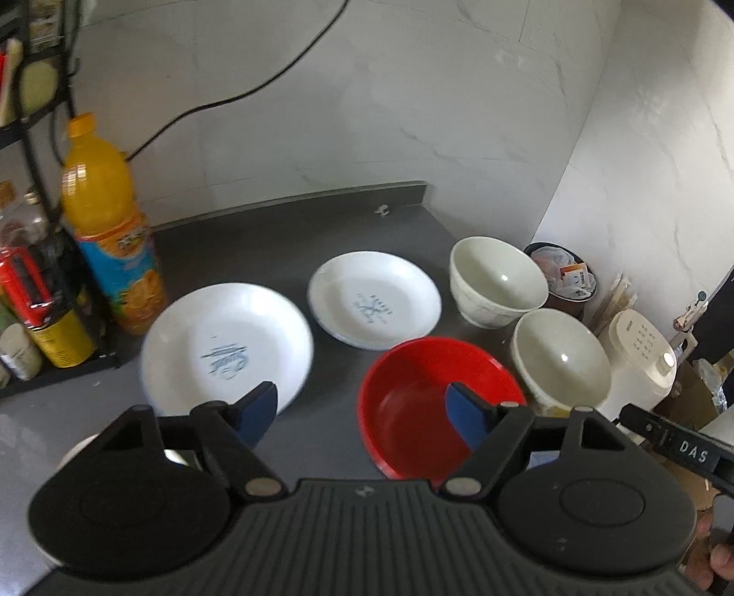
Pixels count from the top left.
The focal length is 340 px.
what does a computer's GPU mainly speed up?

graphics and parallel computation

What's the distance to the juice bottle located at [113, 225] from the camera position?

0.268 meters.

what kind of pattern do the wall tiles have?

grey marble-like veining

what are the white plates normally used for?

serving food

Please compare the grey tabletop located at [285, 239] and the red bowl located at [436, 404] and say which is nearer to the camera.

The red bowl.

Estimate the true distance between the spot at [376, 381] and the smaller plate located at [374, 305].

0.166 meters.

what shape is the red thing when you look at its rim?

Its rim is round.

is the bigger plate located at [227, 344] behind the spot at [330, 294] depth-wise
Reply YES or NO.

NO.

